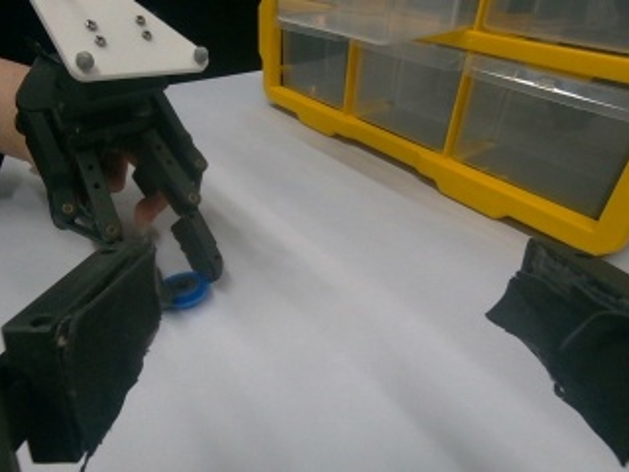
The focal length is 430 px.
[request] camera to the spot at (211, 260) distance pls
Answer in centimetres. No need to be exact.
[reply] 23 cm
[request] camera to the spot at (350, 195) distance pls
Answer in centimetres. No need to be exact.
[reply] 34 cm
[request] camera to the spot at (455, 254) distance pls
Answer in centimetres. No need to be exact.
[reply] 28 cm
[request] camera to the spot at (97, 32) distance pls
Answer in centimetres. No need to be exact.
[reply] 18 cm
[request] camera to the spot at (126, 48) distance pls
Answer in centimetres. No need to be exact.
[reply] 18 cm
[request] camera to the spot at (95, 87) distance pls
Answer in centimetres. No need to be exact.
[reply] 20 cm
